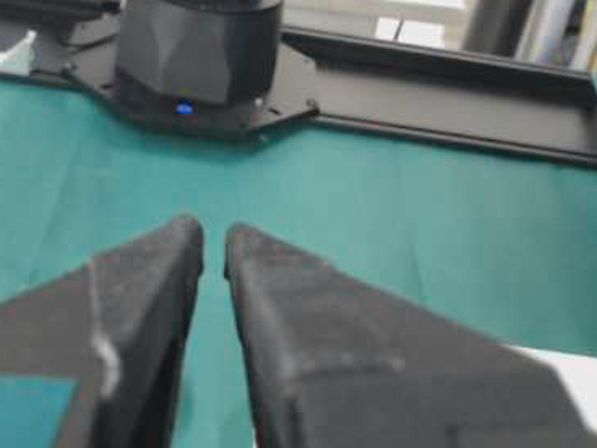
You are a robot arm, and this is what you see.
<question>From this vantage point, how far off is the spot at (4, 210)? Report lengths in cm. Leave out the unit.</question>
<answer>66.6</answer>
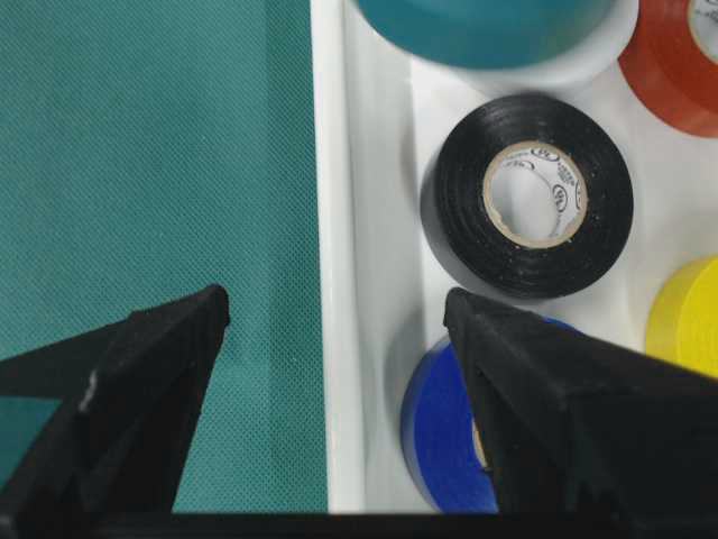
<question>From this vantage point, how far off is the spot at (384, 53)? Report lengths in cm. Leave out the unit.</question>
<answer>26.7</answer>
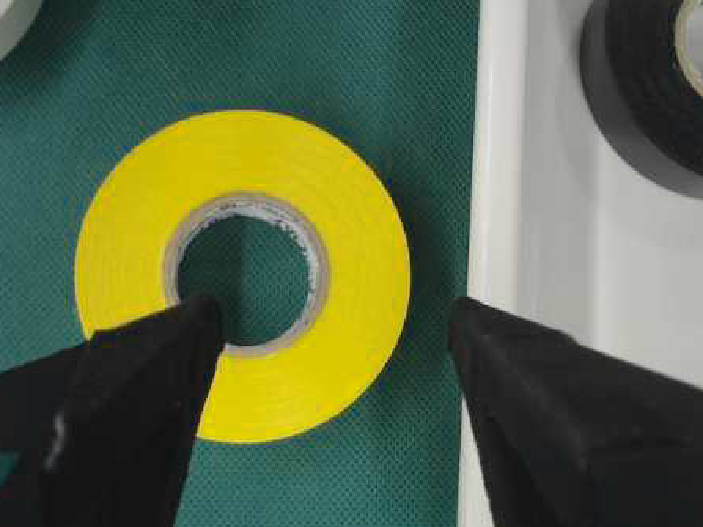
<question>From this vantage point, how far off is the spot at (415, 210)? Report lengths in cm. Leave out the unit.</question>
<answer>25.0</answer>
